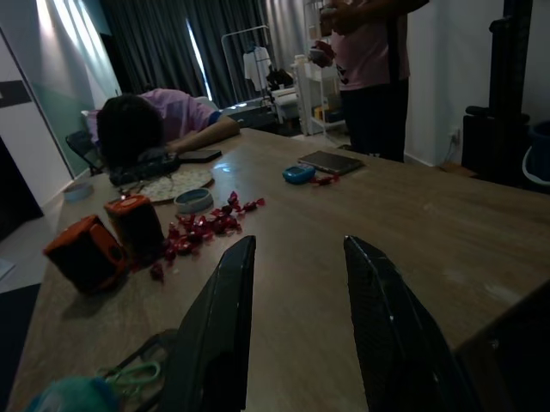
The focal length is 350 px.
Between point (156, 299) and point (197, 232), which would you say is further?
point (197, 232)

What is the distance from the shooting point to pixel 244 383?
0.236ft

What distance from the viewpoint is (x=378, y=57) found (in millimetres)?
1201

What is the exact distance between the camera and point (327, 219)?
1.802ft

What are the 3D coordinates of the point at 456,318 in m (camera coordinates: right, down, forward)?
(0.167, 0.104, 0.321)

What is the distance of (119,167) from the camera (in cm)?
104.3

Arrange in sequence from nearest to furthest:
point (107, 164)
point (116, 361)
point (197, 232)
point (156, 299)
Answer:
1. point (116, 361)
2. point (156, 299)
3. point (197, 232)
4. point (107, 164)

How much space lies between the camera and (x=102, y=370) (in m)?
0.362

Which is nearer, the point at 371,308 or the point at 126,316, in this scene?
the point at 371,308

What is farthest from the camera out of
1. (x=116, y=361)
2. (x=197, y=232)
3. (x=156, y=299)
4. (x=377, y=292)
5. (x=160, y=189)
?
(x=160, y=189)

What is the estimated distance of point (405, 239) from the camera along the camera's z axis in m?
0.452

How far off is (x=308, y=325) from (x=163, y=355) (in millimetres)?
149

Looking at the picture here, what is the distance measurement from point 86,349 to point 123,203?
0.791ft

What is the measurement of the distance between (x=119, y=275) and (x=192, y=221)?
163 mm

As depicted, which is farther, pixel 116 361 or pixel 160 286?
pixel 160 286

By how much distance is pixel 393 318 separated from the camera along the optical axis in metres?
0.073

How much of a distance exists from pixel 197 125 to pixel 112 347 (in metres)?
1.002

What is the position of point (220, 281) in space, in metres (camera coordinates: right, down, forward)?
(-0.013, 0.018, 0.081)

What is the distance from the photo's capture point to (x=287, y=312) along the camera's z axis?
14.83 inches

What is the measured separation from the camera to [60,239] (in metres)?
0.474

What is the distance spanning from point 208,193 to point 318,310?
1.380 ft

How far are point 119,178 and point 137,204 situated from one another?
0.494 m

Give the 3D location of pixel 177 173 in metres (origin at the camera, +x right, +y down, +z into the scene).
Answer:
(-0.269, -0.088, 0.947)
